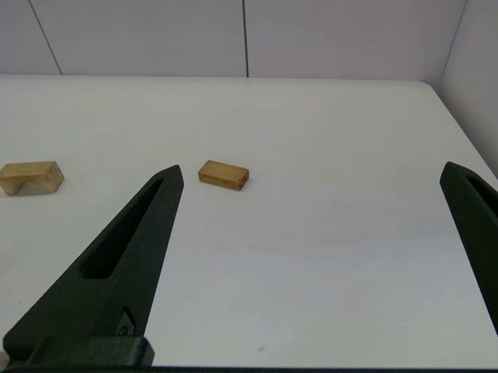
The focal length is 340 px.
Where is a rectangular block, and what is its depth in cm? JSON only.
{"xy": [220, 174], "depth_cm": 40.0}
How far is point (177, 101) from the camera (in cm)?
59.3
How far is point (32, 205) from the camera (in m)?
0.383
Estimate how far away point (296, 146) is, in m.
0.478
